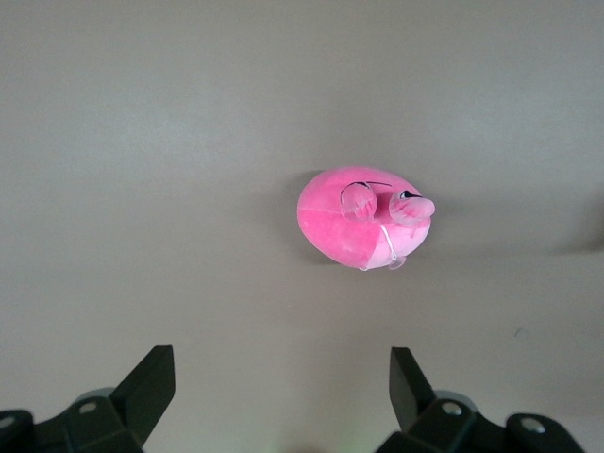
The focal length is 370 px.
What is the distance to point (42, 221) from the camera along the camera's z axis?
607 mm

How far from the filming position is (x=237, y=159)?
594 millimetres

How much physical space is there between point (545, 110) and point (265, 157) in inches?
18.16

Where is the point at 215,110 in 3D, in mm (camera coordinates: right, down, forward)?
(-142, -190, 580)

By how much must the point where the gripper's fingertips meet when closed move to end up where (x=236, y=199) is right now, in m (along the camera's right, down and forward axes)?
(-0.103, -0.113, 0.442)

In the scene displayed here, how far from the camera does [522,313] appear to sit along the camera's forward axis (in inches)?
25.62

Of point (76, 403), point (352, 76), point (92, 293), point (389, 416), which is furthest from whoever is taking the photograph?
point (389, 416)

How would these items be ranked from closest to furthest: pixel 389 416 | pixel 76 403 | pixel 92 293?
pixel 76 403 < pixel 92 293 < pixel 389 416

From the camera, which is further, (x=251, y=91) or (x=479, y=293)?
(x=479, y=293)

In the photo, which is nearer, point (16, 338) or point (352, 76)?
point (352, 76)

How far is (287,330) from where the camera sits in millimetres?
649

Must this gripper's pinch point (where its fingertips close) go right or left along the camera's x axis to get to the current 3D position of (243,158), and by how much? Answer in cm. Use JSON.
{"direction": "left", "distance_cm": 8.9}

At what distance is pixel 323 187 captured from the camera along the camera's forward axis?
0.504 meters

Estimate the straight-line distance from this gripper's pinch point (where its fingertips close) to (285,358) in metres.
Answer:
0.523

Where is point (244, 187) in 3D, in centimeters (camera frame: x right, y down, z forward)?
(-9.9, -7.1, 60.3)

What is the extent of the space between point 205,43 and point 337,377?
0.605 meters

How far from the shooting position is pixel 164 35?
55.8 cm

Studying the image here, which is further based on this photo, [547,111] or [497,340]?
[497,340]

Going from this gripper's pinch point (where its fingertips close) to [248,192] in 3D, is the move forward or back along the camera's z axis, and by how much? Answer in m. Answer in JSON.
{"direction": "forward", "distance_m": 0.440}

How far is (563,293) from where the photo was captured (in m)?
0.645

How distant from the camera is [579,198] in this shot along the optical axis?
0.615m

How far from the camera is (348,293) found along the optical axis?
0.638 metres

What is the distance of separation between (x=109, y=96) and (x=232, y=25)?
22.3cm

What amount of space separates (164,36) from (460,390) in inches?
31.12

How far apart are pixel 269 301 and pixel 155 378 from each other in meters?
0.505

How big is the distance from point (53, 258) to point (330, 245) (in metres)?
0.478

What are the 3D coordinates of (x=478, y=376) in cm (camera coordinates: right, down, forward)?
(32.2, 26.9, 67.2)
